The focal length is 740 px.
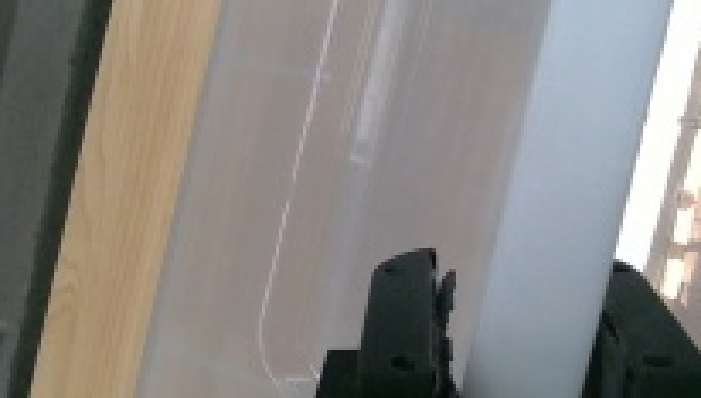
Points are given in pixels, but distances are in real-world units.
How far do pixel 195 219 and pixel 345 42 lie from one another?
0.125 metres

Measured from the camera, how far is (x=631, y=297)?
0.300ft

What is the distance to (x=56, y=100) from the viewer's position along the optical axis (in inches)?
57.76

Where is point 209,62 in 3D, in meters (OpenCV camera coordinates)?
(-0.076, -0.073, 0.422)

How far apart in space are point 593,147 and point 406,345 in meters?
0.032

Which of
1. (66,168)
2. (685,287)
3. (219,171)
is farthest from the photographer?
(66,168)

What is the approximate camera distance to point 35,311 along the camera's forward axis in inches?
55.65

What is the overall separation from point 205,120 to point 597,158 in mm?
351

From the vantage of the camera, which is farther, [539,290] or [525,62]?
[525,62]

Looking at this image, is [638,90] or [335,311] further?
[335,311]

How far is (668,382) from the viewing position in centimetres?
7.4

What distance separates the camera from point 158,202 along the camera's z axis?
42.7 centimetres

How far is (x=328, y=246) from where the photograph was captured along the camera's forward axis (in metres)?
0.360

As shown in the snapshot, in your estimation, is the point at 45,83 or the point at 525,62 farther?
the point at 45,83

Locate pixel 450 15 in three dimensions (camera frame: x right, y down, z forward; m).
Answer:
(0.047, -0.083, 0.343)

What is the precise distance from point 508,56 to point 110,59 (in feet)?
0.840

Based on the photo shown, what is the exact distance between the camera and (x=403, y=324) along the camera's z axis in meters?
0.092

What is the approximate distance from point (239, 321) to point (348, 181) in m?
0.094

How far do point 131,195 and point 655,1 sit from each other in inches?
15.37

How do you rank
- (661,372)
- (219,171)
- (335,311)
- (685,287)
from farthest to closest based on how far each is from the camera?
1. (219,171)
2. (335,311)
3. (685,287)
4. (661,372)

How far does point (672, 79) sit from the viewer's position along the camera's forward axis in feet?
0.928

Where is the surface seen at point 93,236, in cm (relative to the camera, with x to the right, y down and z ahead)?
(-15.0, 2.3, 45.1)

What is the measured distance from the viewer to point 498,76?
0.325m
